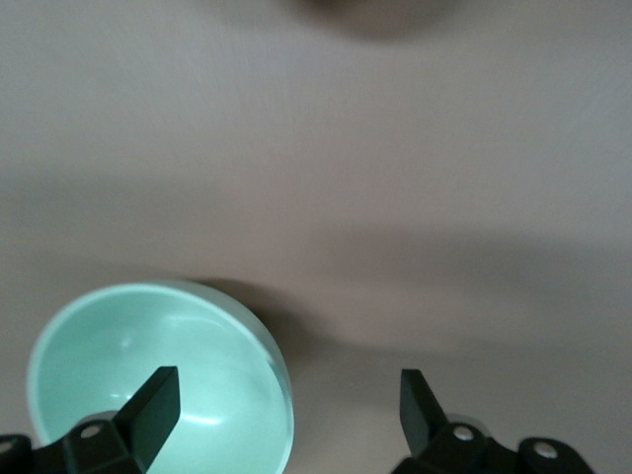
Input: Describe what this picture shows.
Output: A robot gripper's two black fingers are over a pale greyish surface, with a mint-green bowl at the lower left and soft shadows across the surface.
Input: Please tell me the depth of the green bowl at (212, 380) as seen from the camera. Answer in inches. Tell me briefly.
Output: Approximately 9.3 in.
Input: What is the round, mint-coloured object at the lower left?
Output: It is a bowl with a shiny inside.
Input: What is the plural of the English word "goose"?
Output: Geese
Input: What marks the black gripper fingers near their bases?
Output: Round, silvery screw heads
